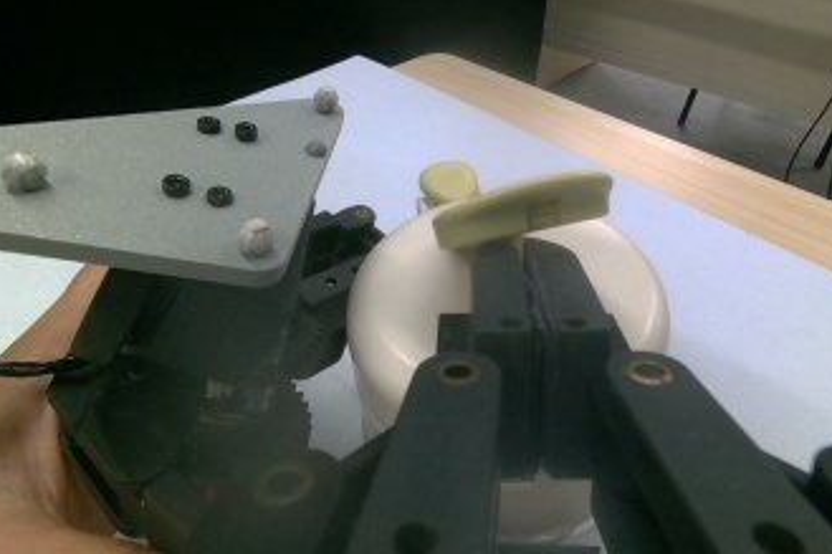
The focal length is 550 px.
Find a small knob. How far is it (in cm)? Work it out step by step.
Pixel: (448, 180)
Edge pixels: (420, 190), (474, 174)
Apparent size = √((474 − 420)² + (190 − 174)²) = 56 px
True size ≈ 1.8 cm
Depth = focal length × true size / apparent size = 550 × 1.8 / 56 = 17.7 cm
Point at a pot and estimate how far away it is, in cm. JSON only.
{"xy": [630, 297], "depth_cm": 12.1}
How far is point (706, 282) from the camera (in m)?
0.290
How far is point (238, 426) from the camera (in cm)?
11.7
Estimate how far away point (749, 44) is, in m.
1.261
